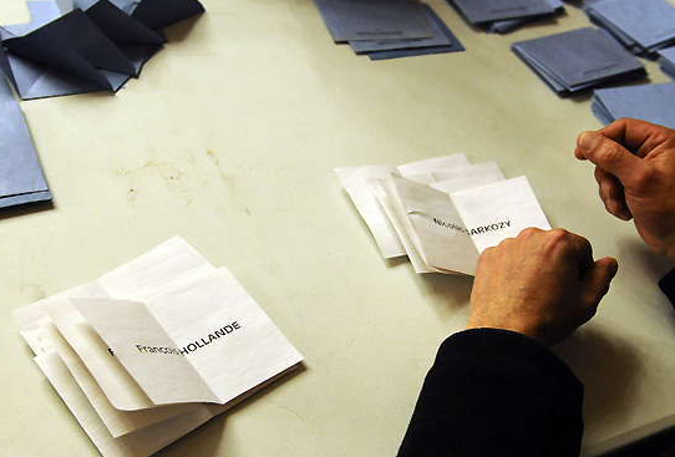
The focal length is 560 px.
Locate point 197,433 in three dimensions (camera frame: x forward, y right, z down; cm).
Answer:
(59, -15, 21)

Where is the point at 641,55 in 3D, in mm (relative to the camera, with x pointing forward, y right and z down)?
(1197, 667, -379)

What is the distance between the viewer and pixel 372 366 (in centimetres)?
66

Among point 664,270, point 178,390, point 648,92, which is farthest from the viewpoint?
point 648,92

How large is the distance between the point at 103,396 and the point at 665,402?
63 centimetres

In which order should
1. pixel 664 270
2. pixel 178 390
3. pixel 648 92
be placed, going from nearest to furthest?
pixel 178 390
pixel 664 270
pixel 648 92

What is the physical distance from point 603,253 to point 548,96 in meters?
0.40

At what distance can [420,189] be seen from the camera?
796 millimetres

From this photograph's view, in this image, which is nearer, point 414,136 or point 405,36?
point 414,136

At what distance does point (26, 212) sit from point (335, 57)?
23.9 inches

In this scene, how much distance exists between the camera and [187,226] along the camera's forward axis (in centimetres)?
77

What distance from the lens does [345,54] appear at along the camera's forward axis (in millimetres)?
1092

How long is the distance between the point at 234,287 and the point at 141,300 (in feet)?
0.36

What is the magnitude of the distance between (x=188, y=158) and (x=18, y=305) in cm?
31

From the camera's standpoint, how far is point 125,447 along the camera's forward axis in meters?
0.56

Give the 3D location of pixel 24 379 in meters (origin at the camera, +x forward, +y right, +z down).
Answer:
(0.61, -0.33, 0.16)

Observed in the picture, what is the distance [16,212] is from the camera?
76 centimetres

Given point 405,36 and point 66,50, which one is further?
point 405,36

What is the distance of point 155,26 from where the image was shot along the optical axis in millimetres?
1068

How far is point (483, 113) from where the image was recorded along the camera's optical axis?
102 centimetres

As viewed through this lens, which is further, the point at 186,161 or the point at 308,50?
the point at 308,50

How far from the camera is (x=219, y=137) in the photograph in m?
0.90

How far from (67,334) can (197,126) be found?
0.43 m
